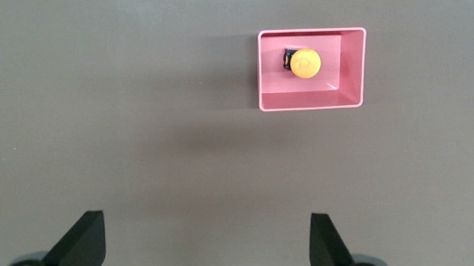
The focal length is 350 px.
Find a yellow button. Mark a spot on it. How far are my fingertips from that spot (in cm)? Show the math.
Where the fingertips would meet: pixel (210, 222), depth ~ 16.4 cm
Yellow button: pixel (305, 63), depth ~ 45.3 cm
Ahead = object depth - fingertip depth = 45.3 - 16.4 = 28.9 cm
Right of the fingertips ~ 10.3 cm
Down from the fingertips ~ -10.0 cm
Straight-line distance = sqrt(ahead**2 + right**2 + down**2) = sqrt(28.9**2 + 10.3**2 + (-10.0)**2) = 32.3 cm
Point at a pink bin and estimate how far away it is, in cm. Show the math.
Location: (336, 88)
Opposite edges: (259, 71), (363, 67)
Size in the image = sqrt((363 - 259)**2 + (71 - 67)**2) = 104 px
Physical size ~ 15.0 cm
Depth = focal length * physical size / size in the image = 350 * 15.0 / 104 = 50.5 cm
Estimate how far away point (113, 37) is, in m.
0.508
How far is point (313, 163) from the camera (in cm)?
57.3
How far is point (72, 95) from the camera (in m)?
0.522
